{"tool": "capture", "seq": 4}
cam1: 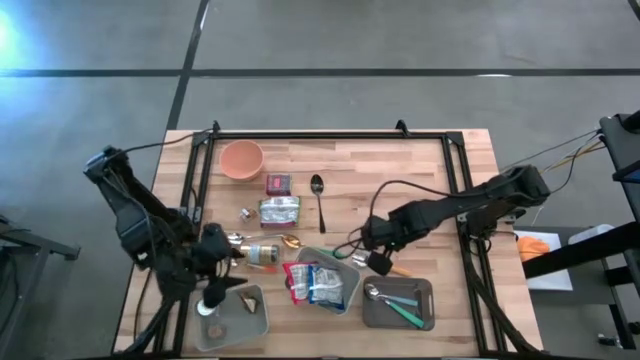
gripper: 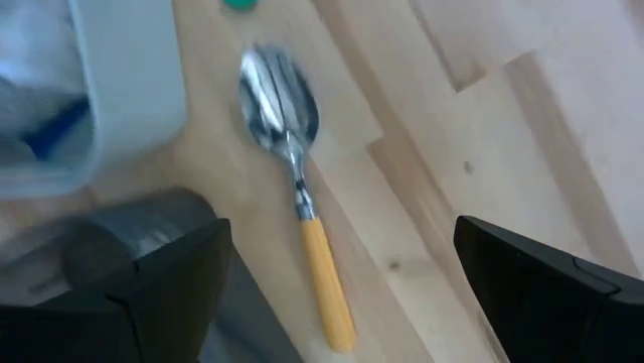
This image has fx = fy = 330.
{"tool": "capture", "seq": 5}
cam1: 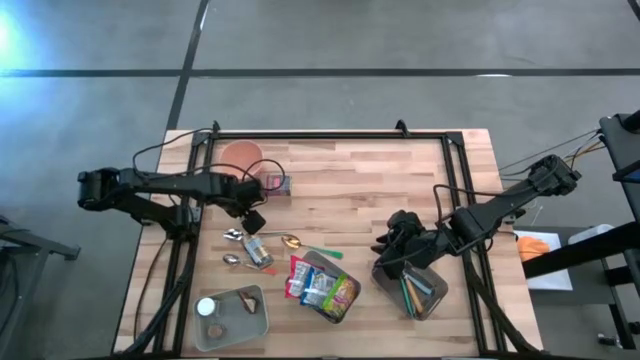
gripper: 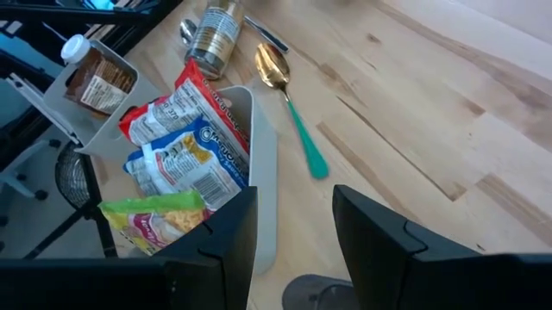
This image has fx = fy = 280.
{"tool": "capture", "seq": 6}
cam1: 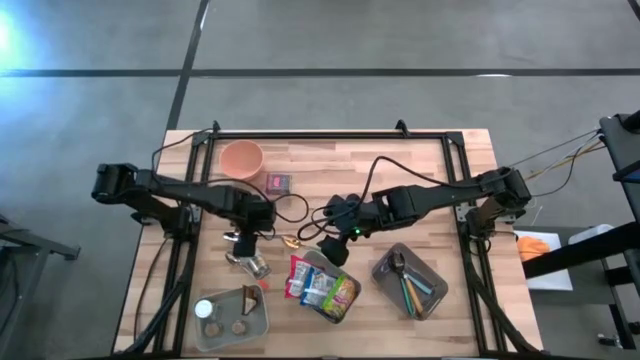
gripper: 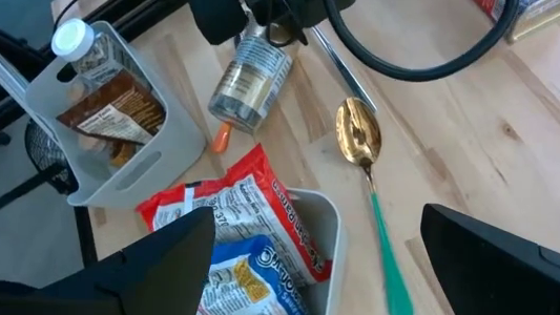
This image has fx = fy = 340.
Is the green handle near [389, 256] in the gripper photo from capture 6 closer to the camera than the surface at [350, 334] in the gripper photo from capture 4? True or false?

false

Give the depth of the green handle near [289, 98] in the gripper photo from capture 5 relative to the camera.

367 mm

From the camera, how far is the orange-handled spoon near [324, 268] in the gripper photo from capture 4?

200 mm

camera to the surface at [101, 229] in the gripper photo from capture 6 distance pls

416 mm

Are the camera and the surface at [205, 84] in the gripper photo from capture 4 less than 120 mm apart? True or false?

false

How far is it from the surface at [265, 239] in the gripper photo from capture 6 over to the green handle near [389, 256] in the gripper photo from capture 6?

121 mm

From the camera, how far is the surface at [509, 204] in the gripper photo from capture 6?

276 mm

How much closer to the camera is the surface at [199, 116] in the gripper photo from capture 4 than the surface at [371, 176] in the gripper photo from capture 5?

99 mm

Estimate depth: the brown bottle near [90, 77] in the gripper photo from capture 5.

365 mm

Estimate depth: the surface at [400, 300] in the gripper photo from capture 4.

208 mm

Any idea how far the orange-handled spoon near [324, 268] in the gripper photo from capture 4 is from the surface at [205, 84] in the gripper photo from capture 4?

129 mm

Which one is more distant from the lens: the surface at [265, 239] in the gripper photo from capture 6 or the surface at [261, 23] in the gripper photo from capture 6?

the surface at [261, 23] in the gripper photo from capture 6

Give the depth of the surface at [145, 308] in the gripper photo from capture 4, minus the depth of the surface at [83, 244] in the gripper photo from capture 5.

-1509 mm

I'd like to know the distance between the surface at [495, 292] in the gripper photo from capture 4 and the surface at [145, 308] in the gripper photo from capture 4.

90 mm

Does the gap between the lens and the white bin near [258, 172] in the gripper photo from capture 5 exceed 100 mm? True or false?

true

